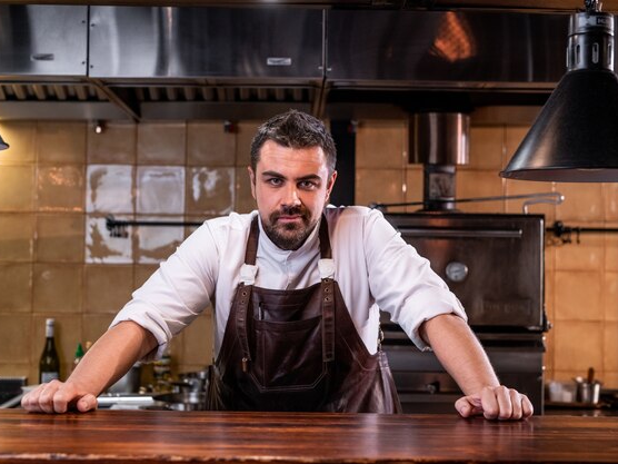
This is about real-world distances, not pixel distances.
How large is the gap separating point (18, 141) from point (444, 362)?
266cm

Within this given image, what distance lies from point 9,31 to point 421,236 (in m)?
1.73

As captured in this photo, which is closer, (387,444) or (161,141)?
(387,444)

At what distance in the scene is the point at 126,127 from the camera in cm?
410

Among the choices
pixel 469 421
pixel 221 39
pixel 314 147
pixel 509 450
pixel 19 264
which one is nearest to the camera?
pixel 509 450

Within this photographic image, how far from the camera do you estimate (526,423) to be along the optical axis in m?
1.82

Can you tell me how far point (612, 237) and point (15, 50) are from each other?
8.65ft

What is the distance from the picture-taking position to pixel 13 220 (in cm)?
409

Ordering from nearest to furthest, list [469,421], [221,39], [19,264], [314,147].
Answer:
[469,421], [314,147], [221,39], [19,264]

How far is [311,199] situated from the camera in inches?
90.9

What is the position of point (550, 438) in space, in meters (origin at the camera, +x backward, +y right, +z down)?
(-1.64, 0.43, 0.37)

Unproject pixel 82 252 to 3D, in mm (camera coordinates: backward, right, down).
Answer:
(-4092, -1011, 89)

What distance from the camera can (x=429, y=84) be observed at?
11.3 ft

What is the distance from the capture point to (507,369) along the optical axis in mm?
3548

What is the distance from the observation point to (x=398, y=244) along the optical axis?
8.05 feet

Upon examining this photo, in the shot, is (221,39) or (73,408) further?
(221,39)

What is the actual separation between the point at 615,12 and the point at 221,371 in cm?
137

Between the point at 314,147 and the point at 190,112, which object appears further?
the point at 190,112

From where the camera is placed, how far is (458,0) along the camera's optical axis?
2036 millimetres

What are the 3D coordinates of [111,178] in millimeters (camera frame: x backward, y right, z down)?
(-4102, -883, -239)

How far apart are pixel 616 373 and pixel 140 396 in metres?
2.10

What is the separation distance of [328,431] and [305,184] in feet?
2.62

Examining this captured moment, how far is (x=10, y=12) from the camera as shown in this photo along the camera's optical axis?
3421mm
